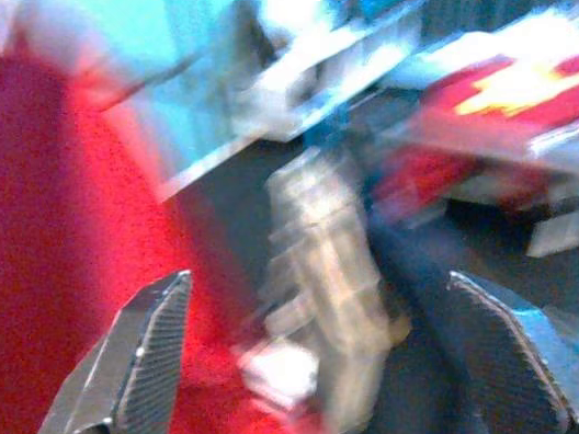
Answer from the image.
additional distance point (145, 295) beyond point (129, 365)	0.022 m
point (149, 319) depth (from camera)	0.088 m
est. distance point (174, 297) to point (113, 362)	0.023 m
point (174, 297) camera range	0.099 m
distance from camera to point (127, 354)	0.080 m
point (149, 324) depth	0.087 m
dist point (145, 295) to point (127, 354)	0.022 m
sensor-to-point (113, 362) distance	0.079 m
